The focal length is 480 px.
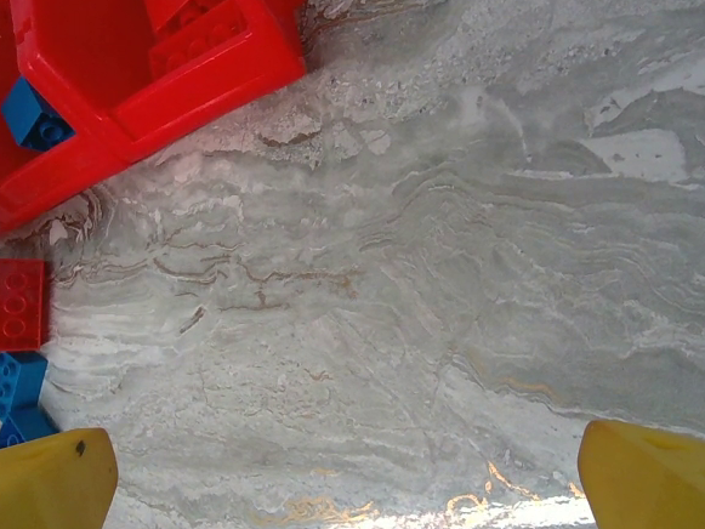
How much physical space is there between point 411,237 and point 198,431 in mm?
168

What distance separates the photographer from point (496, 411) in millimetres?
199

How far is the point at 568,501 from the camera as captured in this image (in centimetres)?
18.5

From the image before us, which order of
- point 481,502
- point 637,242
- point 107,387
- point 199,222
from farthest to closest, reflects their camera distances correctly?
point 107,387
point 199,222
point 481,502
point 637,242

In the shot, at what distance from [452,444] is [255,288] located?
0.419 feet

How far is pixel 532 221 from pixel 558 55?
6.9cm

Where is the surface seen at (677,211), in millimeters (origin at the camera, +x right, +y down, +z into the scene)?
(119, -19, 175)

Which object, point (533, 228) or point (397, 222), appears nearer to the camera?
point (533, 228)

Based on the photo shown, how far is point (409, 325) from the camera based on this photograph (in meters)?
0.22

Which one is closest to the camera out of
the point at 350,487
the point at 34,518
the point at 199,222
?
the point at 34,518

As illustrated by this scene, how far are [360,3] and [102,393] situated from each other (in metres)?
0.29

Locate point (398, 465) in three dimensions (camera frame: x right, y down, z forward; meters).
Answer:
(0.021, 0.092, 0.217)

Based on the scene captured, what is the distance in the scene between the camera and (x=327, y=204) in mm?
241

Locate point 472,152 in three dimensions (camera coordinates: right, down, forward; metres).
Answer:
(0.053, -0.049, 0.209)

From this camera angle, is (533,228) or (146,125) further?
(146,125)

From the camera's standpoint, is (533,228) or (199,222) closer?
(533,228)

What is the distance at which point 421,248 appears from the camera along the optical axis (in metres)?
0.22

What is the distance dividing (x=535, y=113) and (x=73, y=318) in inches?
12.55

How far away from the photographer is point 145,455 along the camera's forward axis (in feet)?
0.95

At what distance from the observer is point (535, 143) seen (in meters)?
0.20

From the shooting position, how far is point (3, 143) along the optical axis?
324 millimetres

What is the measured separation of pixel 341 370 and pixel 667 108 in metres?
0.17

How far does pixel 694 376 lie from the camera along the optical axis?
17.0 centimetres
